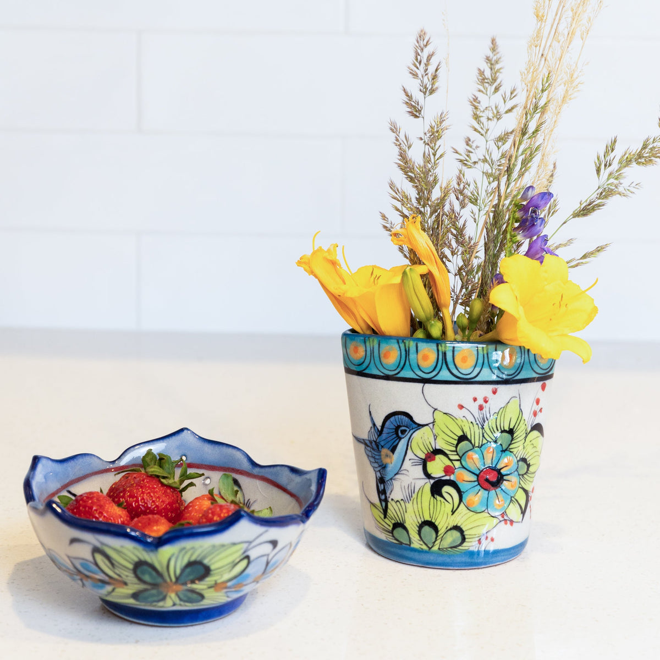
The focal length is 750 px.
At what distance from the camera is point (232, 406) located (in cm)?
97

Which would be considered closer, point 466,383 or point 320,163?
point 466,383

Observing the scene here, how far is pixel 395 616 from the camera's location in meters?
0.43

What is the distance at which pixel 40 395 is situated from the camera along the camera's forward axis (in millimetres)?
1002

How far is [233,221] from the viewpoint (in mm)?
1605

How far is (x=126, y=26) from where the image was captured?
1.58 m

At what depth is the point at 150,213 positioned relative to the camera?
1.62 metres

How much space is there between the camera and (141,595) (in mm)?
376

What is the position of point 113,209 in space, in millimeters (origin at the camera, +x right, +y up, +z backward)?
(-468, 259, -1620)

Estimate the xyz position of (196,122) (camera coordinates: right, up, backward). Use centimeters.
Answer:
(-28, 44, -158)

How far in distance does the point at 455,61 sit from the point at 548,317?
1.25 metres

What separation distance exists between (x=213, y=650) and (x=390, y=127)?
346mm

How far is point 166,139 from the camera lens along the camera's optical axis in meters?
1.60

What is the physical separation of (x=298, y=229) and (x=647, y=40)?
0.82 m

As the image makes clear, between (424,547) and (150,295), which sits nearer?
(424,547)

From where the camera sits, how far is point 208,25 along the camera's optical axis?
1.57 metres

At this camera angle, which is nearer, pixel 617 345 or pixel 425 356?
pixel 425 356

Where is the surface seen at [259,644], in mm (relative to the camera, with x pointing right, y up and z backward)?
(-37, -165, -394)

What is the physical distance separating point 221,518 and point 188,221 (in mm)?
1267

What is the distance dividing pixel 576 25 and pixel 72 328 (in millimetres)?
1394

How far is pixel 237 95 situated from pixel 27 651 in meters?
1.36
